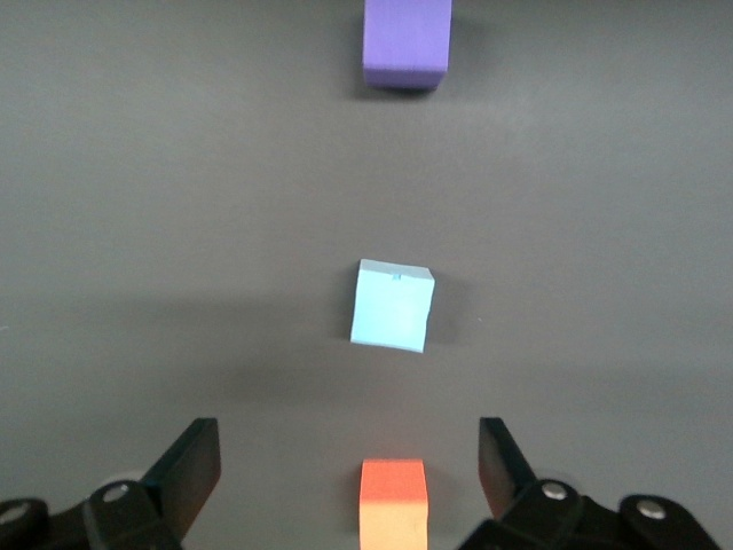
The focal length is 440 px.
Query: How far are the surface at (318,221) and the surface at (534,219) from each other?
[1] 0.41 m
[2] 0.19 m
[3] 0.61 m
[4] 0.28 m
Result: 2
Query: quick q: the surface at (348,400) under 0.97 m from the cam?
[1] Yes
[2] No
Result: 1
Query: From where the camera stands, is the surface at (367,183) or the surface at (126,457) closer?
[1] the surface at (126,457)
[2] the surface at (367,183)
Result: 2
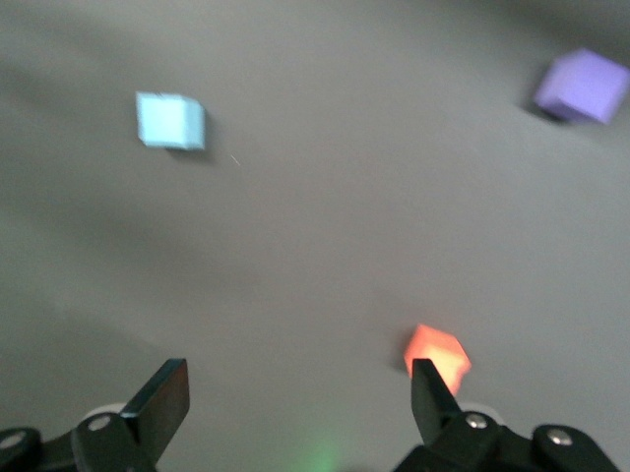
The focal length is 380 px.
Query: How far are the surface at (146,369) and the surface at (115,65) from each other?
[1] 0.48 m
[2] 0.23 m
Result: 1
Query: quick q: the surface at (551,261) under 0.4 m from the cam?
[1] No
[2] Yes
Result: 1
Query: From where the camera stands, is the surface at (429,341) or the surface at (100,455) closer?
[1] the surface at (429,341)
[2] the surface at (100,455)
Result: 2
